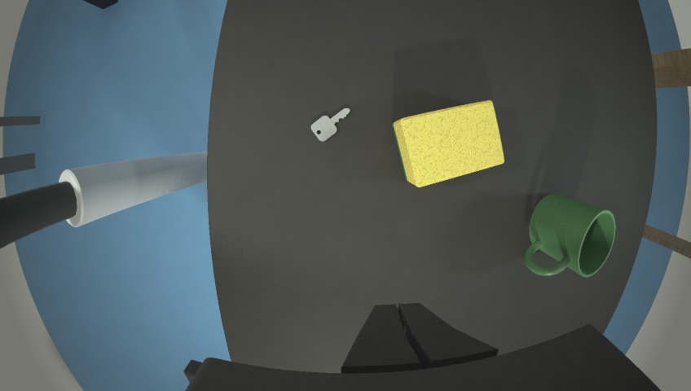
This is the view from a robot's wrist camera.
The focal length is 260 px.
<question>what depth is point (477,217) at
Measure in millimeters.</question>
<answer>253 millimeters</answer>
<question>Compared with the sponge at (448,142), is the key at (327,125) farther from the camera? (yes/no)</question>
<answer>yes</answer>
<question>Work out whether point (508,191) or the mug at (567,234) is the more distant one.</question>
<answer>point (508,191)</answer>
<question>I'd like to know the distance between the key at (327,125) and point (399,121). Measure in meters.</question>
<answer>0.068 meters</answer>
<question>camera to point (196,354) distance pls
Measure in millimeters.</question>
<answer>1394 millimeters</answer>
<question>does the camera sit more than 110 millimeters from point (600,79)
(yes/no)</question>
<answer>yes</answer>
